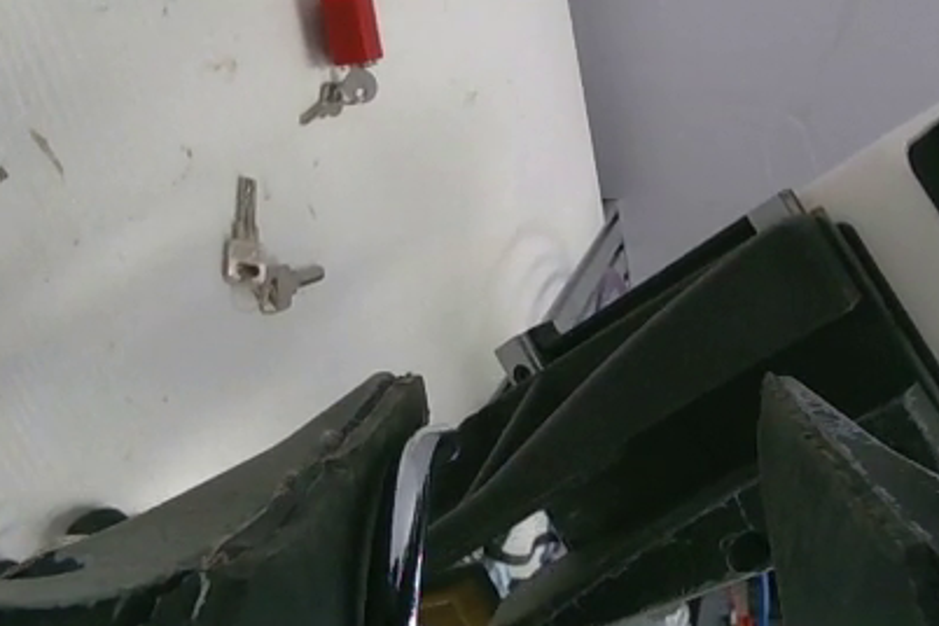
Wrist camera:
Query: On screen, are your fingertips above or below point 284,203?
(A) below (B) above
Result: (A)
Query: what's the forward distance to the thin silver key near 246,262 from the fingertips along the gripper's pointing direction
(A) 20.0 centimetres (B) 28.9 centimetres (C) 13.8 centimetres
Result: (C)
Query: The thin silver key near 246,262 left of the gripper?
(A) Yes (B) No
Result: (A)
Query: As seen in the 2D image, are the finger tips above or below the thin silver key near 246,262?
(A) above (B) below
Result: (B)
